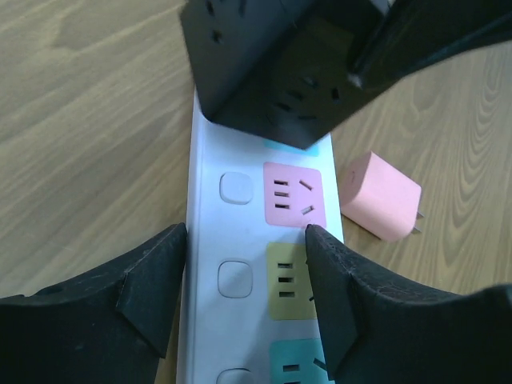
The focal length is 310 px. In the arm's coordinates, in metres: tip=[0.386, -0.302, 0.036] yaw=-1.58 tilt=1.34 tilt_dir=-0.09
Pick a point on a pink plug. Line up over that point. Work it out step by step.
Pink plug: pixel (379, 198)
Going straight down, the gripper lands at: (245, 230)
Error right in the picture ≈ 0.081 m
Error up in the picture ≈ 0.029 m
Picture right, in the arm's axes = (cos(yaw), sin(yaw)) = (cos(-1.58), sin(-1.58)) = (-0.009, -1.000)
Picture up, in the arm's axes = (-sin(yaw), cos(yaw)) = (1.000, -0.009)
Move = error right · picture right + error up · picture up = 0.081 · (-0.009, -1.000) + 0.029 · (1.000, -0.009) = (0.028, -0.081) m
Target = tip + move = (0.386, -0.302) + (0.028, -0.081) = (0.414, -0.383) m
Distance to move = √(0.028² + (-0.081)²) = 0.086 m
Lined up before the move (within 0.02 m)? 0.086 ≥ 0.02, so no
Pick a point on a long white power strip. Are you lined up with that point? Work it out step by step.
Long white power strip: pixel (250, 326)
Going straight down, the gripper lands at: (245, 230)
Error right in the picture ≈ 0.001 m
Error up in the picture ≈ -0.042 m
Picture right, in the arm's axes = (cos(yaw), sin(yaw)) = (cos(-1.58), sin(-1.58)) = (-0.009, -1.000)
Picture up, in the arm's axes = (-sin(yaw), cos(yaw)) = (1.000, -0.009)
Move = error right · picture right + error up · picture up = 0.001 · (-0.009, -1.000) + (-0.042) · (1.000, -0.009) = (-0.042, -0.001) m
Target = tip + move = (0.386, -0.302) + (-0.042, -0.001) = (0.344, -0.303) m
Distance to move = √((-0.042)² + (-0.001)²) = 0.042 m
Lined up (within 0.02 m)? 0.042 ≥ 0.02, so no
